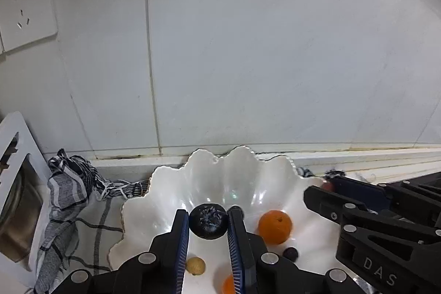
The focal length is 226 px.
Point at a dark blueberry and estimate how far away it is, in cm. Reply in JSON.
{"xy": [209, 222], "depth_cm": 11.6}
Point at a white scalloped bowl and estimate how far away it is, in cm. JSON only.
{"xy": [151, 188], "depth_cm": 26.7}
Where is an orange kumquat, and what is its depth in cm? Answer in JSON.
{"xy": [275, 227], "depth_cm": 26.2}
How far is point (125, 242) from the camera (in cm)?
21.8
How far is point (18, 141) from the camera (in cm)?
21.5
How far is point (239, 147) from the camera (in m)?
0.315
